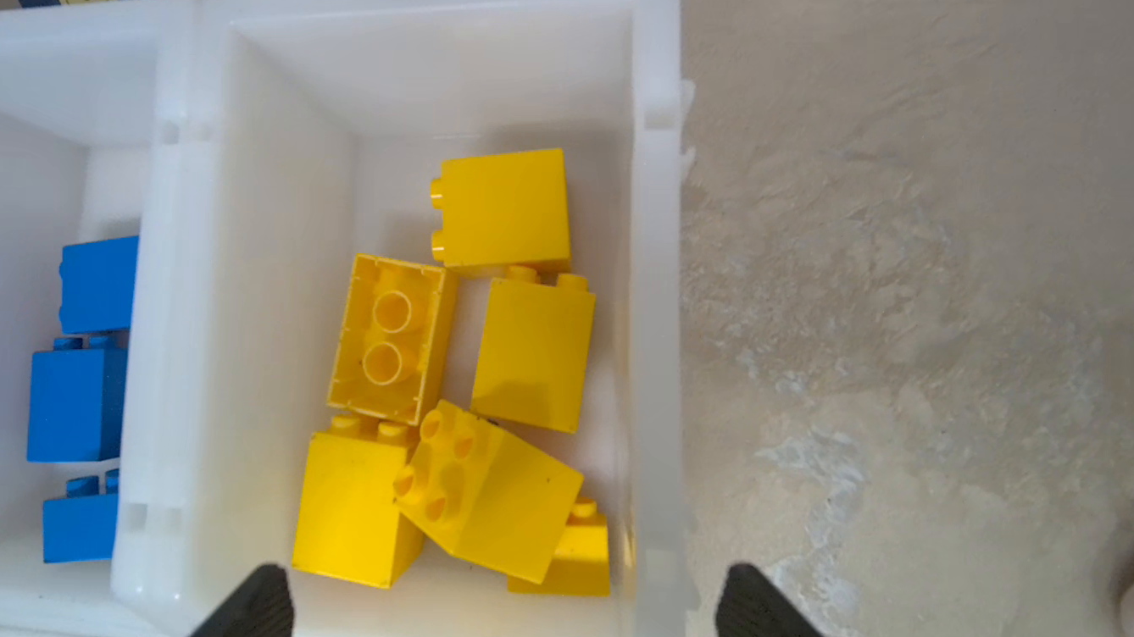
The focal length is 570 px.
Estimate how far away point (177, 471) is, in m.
0.14
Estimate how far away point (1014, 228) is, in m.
0.18
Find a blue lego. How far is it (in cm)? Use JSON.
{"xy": [99, 263], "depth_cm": 21.5}
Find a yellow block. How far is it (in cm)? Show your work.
Position in the image: (483, 490)
Opposite edges: (412, 460), (561, 532)
Size in the image = √((561 − 412)² + (532 − 460)²) = 165 px
True size ≈ 4.8 cm
Distance = focal length × true size ÷ size in the image = 570 × 4.8 ÷ 165 = 16.6 cm
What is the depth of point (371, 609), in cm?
16.9
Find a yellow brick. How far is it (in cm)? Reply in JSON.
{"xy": [404, 296], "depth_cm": 18.7}
